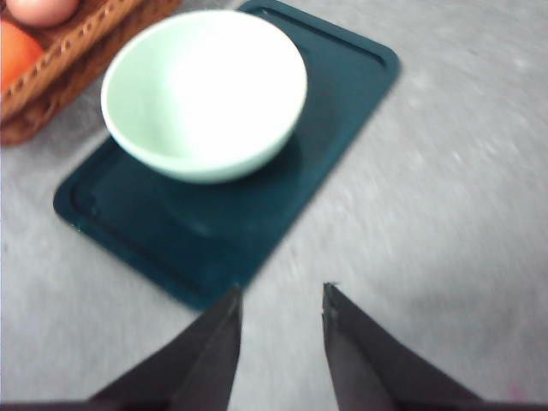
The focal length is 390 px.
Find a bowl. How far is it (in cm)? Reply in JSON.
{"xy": [204, 90], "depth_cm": 30.3}
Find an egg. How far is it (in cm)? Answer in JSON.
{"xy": [27, 13], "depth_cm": 32.6}
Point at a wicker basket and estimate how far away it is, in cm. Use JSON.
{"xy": [80, 46], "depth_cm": 27.6}
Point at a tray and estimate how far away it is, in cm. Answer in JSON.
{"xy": [199, 240], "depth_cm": 27.0}
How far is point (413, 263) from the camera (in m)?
0.261
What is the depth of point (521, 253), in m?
0.261
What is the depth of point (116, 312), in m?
0.255
